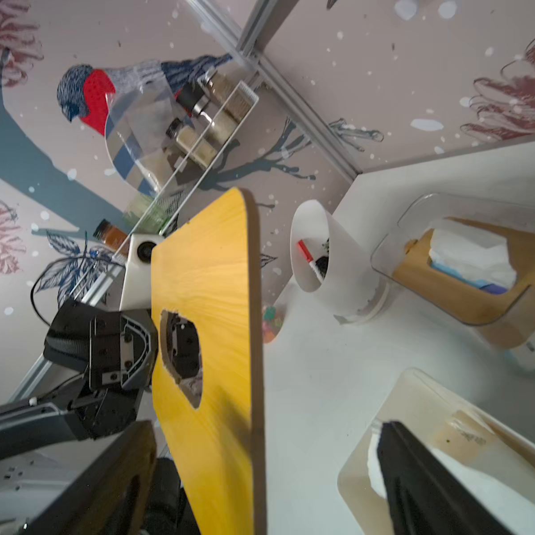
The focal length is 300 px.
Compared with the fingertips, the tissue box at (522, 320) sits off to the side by 21.5 centimetres to the right.
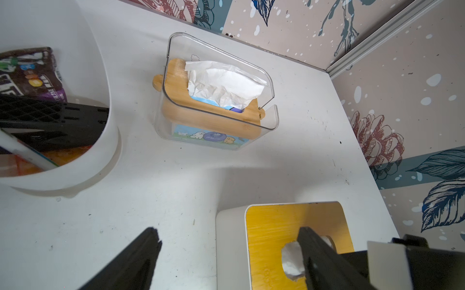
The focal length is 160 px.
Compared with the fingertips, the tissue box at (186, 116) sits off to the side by 5.8 centimetres to the left.
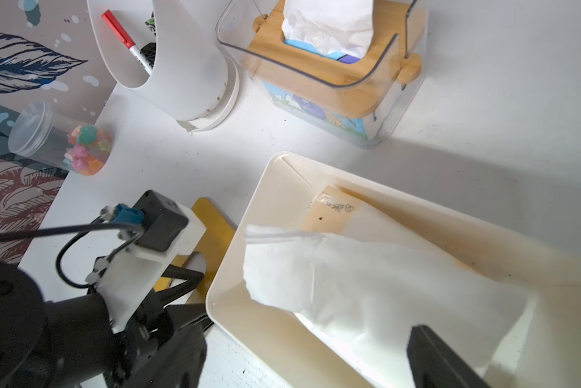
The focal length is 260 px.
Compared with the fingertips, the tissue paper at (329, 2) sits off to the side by 1.9 centimetres to the right.
